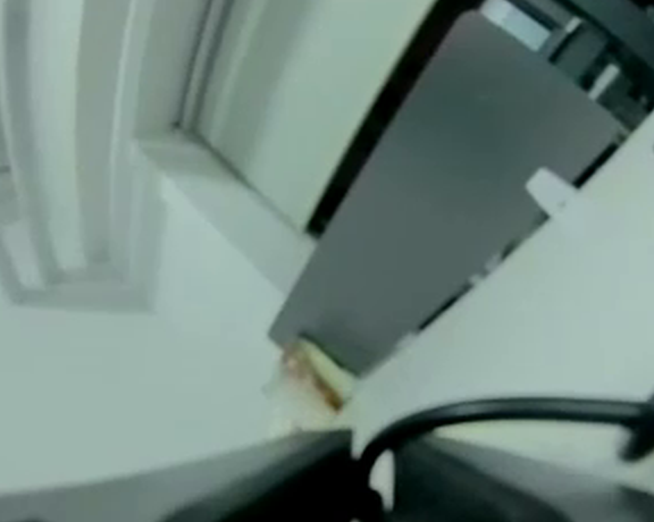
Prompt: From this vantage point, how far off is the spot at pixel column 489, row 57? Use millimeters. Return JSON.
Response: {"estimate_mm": 348}

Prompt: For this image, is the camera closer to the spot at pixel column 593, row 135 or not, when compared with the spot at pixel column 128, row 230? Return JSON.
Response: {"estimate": true}

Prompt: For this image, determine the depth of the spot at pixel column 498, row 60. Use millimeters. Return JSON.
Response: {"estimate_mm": 343}

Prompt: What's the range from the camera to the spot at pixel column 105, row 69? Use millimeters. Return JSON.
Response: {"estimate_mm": 954}

